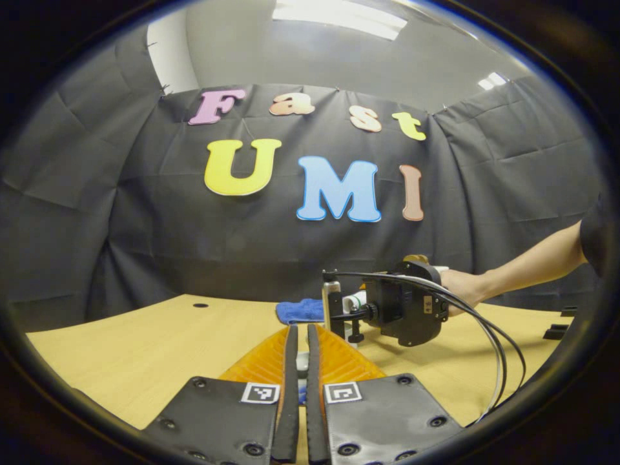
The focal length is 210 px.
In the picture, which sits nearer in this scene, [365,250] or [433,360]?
[433,360]

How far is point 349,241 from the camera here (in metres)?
0.863

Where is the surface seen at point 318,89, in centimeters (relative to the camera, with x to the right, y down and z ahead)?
(6.3, -99.9, 98.7)

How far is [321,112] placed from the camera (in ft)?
3.130

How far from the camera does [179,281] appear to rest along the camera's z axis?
2.470 feet

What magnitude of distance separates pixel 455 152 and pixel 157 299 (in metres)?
1.860

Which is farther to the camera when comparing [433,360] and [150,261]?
[150,261]

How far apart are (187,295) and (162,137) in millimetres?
899

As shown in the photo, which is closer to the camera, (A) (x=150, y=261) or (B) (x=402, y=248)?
(A) (x=150, y=261)

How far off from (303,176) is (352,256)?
0.440 m

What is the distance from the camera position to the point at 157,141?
748 millimetres

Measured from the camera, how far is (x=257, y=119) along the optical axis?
2.959ft

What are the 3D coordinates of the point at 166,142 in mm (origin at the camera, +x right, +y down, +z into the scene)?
(-715, -523, 764)

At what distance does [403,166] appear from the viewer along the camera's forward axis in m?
0.965

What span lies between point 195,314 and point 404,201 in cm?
101.8

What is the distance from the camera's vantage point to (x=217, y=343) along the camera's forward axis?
35.5 centimetres

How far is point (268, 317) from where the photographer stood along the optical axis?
596mm
